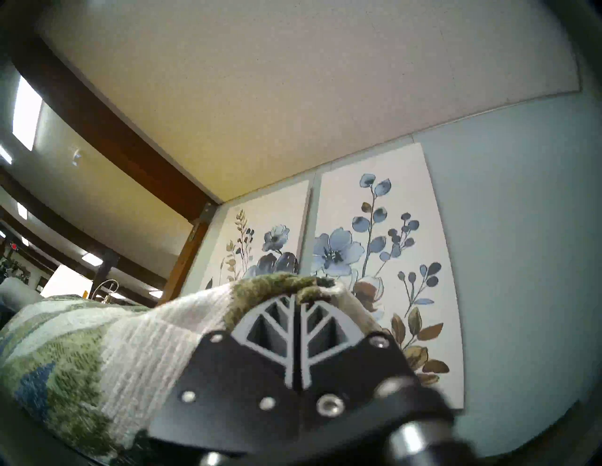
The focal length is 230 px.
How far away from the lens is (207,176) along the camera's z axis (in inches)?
77.12

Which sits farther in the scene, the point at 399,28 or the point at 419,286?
the point at 399,28

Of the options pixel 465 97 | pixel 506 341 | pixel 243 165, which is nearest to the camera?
pixel 506 341

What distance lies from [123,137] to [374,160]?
6.151ft

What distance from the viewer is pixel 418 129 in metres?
1.292

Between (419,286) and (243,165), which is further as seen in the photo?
(243,165)

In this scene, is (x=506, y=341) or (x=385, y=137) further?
(x=385, y=137)

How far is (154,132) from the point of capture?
5.425ft

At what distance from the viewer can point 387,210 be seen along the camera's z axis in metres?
1.071

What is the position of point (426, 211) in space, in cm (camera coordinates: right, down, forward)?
(56.5, -8.6, 95.8)

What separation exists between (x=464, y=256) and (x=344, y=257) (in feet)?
1.596

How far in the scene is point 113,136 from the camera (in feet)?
5.062

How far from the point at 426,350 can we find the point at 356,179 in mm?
925

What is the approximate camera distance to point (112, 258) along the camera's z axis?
153.98 inches

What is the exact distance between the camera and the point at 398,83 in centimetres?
111.7

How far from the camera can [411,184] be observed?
1.073m

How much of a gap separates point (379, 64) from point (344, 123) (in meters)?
0.387

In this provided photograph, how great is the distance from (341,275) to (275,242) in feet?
1.699

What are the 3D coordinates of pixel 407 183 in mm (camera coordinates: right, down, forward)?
(542, -234, 1091)

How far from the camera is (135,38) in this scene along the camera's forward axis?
1.058 m

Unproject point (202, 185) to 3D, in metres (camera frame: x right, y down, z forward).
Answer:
(-0.875, -0.421, 2.076)

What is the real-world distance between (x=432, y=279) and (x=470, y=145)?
755mm

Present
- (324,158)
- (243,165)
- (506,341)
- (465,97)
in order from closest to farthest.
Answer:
(506,341) < (465,97) < (324,158) < (243,165)
